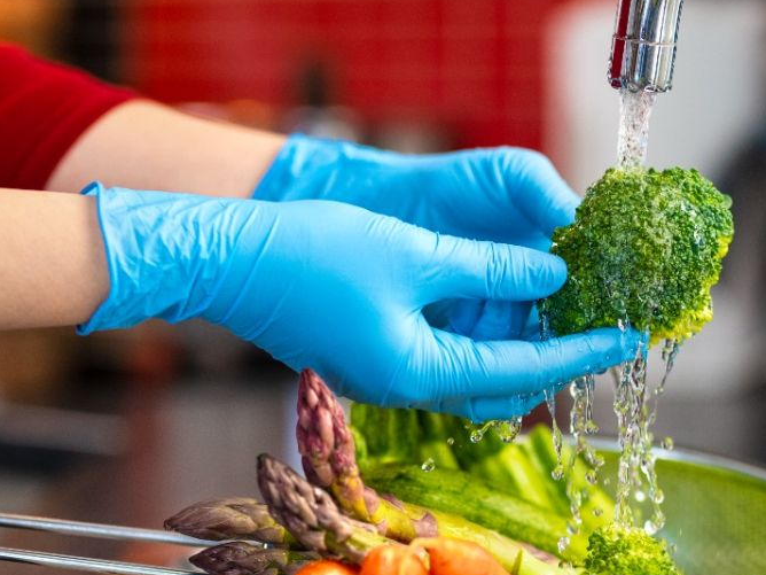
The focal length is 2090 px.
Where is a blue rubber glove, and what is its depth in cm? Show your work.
Location: (339, 296)
Edge pixels: (104, 239), (625, 358)
Apparent size = √((625 - 104)² + (358 - 239)²) = 534 px
True size ≈ 22.8 cm
Depth = focal length × true size / apparent size = 2090 × 22.8 / 534 = 89.2 cm
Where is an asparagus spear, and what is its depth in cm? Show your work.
Location: (365, 499)
Edge pixels: (298, 425), (552, 560)
Apparent size = √((552 - 298)² + (560 - 425)²) = 288 px
True size ≈ 11.6 cm
Depth = focal length × true size / apparent size = 2090 × 11.6 / 288 = 84.2 cm
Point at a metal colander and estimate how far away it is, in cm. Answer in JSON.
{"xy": [697, 534], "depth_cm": 101.6}
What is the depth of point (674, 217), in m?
0.872
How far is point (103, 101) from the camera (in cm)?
112.0
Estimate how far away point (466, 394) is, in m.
0.913
